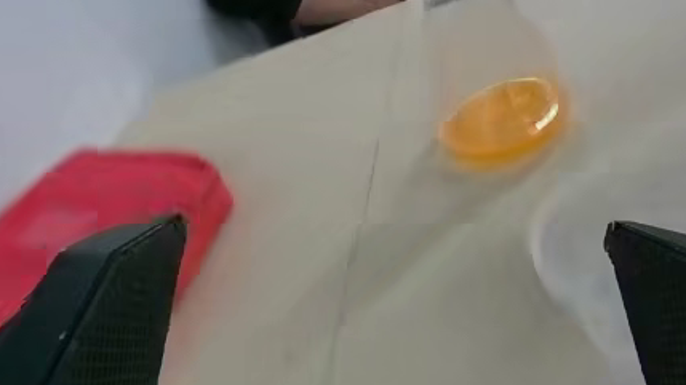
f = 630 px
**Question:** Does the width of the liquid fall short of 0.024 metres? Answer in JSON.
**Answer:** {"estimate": false}

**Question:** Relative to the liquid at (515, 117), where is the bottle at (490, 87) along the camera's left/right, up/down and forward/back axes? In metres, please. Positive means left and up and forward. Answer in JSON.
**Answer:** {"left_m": 0.023, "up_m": 0.018, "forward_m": -0.022}

